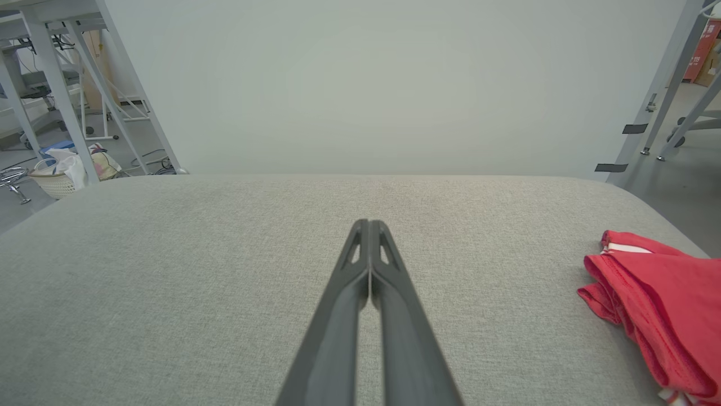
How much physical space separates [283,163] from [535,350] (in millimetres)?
684

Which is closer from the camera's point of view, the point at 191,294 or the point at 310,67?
the point at 191,294

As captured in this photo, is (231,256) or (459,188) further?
(459,188)

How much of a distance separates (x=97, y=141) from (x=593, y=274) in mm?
2949

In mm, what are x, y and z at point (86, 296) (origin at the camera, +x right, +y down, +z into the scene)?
(-310, 106, 303)

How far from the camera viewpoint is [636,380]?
0.200 m

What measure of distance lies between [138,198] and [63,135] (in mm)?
2787

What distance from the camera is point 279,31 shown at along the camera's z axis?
56.5 centimetres

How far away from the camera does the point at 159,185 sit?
0.529 meters

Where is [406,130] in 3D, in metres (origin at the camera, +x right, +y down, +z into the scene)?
(0.109, -0.165, 0.636)

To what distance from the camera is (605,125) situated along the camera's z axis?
0.553m

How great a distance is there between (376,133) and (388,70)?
0.461 feet

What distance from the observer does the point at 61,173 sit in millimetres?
1213

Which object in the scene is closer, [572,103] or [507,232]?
[507,232]

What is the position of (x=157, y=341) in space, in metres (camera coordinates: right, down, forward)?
(-0.189, 0.130, 0.255)

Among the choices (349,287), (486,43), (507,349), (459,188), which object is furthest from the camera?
(486,43)

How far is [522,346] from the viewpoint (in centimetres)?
22.7

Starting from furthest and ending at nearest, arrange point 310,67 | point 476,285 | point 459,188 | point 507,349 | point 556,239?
point 310,67 → point 459,188 → point 556,239 → point 476,285 → point 507,349

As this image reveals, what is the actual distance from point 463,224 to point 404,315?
31.3 centimetres

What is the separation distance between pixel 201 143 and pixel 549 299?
34.12 inches

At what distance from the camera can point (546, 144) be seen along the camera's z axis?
59.8 cm

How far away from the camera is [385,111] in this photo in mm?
620

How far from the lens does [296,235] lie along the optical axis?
355mm
